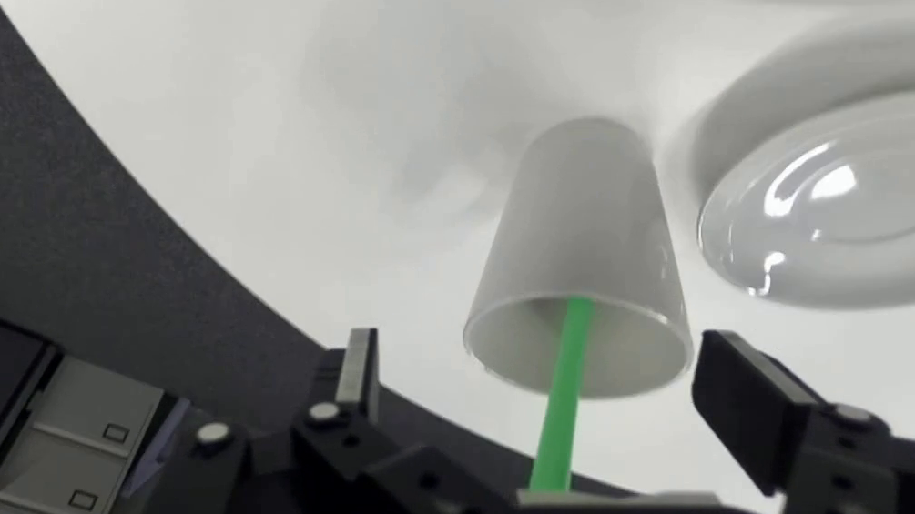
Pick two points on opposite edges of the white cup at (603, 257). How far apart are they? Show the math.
Physical span ≈ 7.7 cm
Edge pixels: (480, 283), (671, 243)
Span in the image = √((671 - 480)² + (283 - 243)²) = 195 px
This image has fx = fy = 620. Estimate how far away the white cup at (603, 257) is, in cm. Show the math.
Depth = focal length · physical span / span in the image = 620 · 7.7 / 195 = 24.5 cm
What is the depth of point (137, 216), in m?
1.780
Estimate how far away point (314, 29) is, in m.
0.274
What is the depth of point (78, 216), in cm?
185.1
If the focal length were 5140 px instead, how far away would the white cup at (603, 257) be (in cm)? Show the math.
Depth = focal length · physical span / span in the image = 5140 · 7.7 / 195 = 203.0 cm
